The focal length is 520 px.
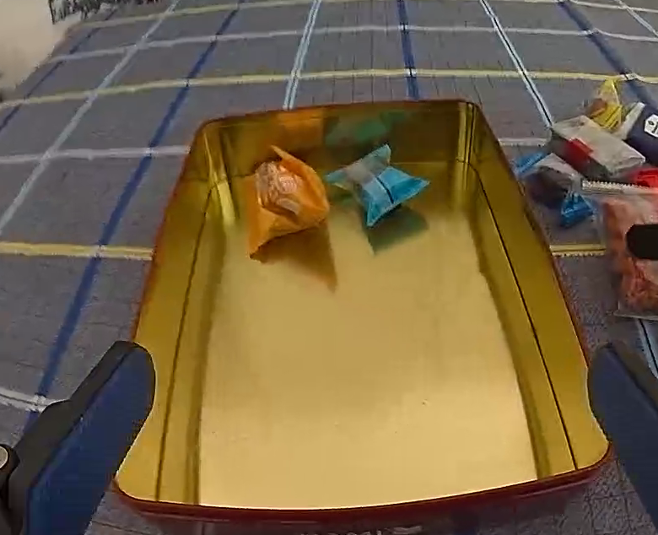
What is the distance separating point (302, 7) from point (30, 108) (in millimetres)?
342

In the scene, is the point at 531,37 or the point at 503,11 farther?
the point at 503,11

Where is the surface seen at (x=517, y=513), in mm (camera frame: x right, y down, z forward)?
(73, 102, 184)

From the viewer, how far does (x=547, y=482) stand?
5.83 inches

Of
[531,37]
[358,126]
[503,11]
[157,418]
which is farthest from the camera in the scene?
[503,11]

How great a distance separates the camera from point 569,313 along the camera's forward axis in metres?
0.188

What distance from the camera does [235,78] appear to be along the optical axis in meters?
0.451

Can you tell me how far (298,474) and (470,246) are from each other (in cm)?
15.6

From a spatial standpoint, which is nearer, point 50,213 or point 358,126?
point 358,126

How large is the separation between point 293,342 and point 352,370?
0.033m

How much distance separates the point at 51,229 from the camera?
0.328 meters

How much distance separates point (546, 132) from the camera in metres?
0.356

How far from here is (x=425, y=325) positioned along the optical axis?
0.254 m

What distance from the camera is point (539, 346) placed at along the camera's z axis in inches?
9.10

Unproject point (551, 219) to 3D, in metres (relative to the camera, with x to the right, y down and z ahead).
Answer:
(0.134, -0.027, 0.293)

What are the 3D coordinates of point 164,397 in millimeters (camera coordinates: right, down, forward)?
(-76, 61, 227)

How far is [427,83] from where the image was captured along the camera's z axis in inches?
16.43

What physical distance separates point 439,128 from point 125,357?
266 mm

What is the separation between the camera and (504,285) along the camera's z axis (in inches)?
10.41

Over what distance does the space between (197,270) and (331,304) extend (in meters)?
0.079

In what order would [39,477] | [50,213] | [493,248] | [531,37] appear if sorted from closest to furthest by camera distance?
[39,477], [493,248], [50,213], [531,37]

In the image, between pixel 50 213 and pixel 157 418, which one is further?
pixel 50 213

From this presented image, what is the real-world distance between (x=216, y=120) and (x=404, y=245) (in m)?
0.138
